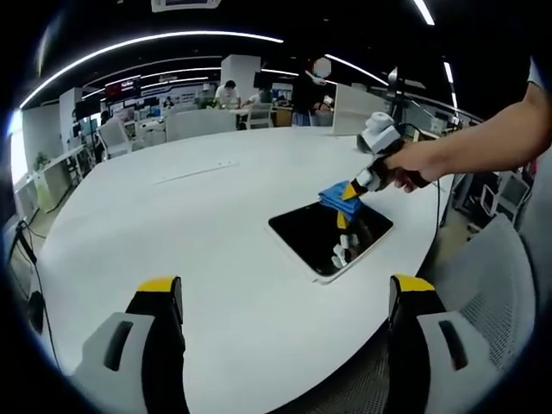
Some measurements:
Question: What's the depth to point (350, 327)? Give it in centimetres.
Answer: 18.4

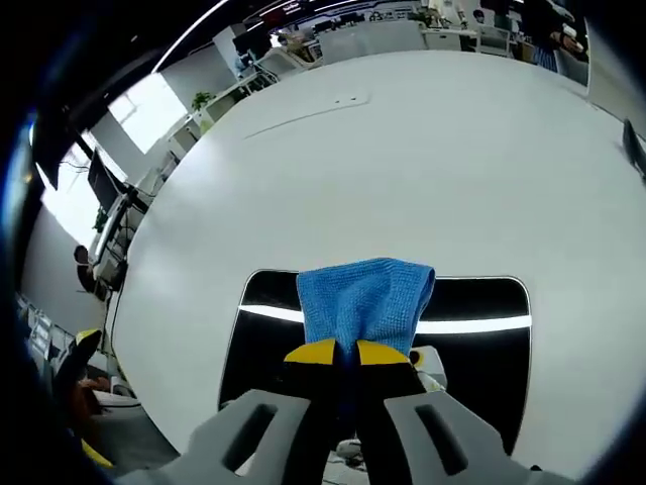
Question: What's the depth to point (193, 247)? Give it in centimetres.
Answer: 25.9

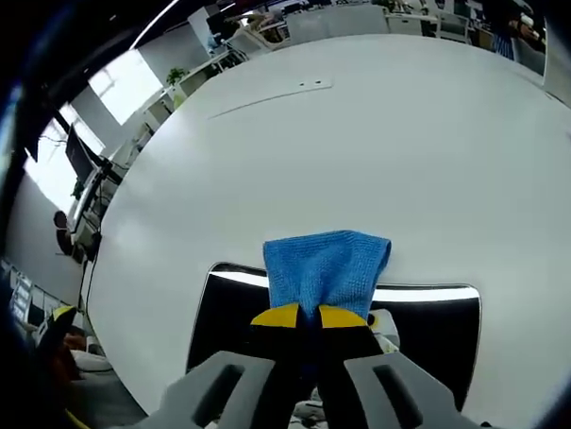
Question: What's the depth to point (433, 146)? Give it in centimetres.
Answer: 16.0

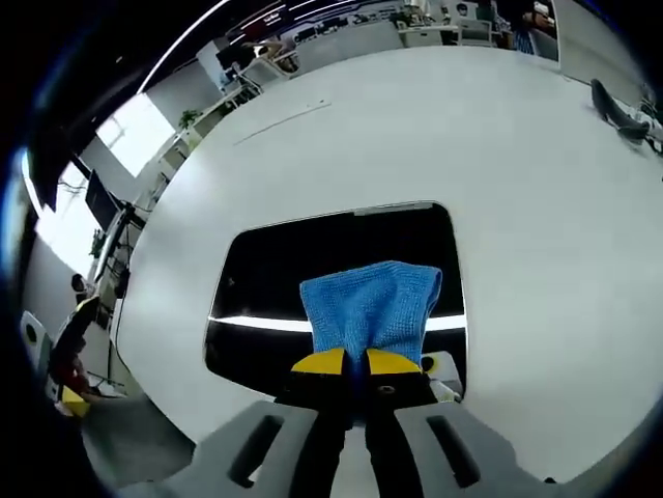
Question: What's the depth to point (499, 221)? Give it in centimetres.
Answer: 14.5

